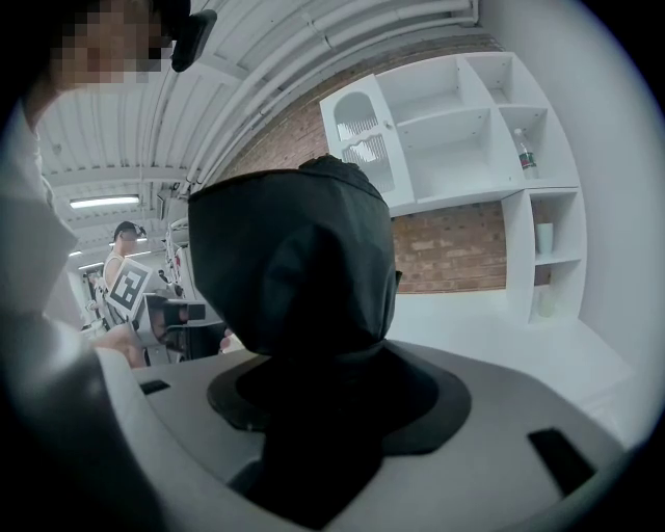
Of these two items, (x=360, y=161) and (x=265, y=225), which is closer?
(x=265, y=225)

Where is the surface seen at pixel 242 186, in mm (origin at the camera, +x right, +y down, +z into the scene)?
(-42, -36, 61)

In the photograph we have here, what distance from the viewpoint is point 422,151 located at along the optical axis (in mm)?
612

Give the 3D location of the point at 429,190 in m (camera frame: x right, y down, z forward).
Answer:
(0.448, -0.356, 0.640)

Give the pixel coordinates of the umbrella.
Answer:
(296,270)

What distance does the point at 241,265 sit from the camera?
0.215 feet

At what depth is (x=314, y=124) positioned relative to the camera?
0.961 metres

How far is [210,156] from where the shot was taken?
1.384 metres

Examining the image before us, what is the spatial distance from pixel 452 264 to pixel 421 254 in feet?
0.573

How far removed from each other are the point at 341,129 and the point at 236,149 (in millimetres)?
1697

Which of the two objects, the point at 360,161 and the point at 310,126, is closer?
the point at 360,161

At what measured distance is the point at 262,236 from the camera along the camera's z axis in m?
0.065

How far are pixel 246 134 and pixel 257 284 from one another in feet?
6.843

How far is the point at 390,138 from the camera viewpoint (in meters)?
0.489

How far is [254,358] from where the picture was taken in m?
0.072

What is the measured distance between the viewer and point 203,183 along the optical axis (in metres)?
1.872

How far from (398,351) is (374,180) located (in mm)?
609

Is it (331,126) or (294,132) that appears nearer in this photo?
(331,126)
